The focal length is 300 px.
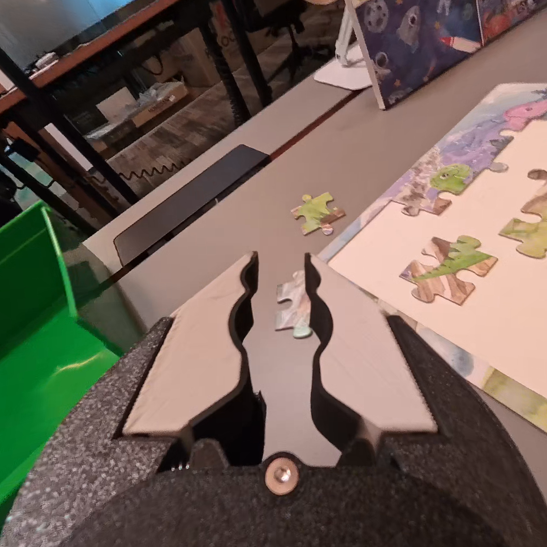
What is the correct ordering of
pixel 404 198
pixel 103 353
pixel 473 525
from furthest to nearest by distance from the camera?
1. pixel 103 353
2. pixel 404 198
3. pixel 473 525

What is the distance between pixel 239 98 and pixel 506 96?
1808 millimetres

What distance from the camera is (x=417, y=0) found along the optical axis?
0.343m

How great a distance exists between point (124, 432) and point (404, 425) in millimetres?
59

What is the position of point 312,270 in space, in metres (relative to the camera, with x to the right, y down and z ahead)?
(0.017, -0.001, 0.123)

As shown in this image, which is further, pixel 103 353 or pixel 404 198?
pixel 103 353

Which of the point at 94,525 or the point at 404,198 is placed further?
the point at 404,198

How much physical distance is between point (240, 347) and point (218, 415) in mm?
22

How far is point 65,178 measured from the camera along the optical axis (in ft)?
5.628

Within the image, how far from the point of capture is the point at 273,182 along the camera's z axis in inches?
15.11

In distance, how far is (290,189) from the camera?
357 millimetres

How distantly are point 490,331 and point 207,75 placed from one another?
13.542 feet

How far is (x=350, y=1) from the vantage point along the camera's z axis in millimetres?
331

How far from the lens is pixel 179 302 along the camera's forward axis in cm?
31.0

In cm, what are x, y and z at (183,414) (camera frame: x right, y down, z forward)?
(-2.0, 3.1, 6.5)

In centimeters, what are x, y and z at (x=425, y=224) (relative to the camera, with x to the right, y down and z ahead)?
(12.7, -4.0, 24.2)

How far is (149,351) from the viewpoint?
3.22 inches

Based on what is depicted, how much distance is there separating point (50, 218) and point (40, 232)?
7.5 cm

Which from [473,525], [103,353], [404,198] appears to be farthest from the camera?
[103,353]

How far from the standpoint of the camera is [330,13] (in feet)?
10.766

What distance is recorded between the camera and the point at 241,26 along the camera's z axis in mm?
1703

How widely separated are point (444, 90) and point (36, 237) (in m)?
0.523
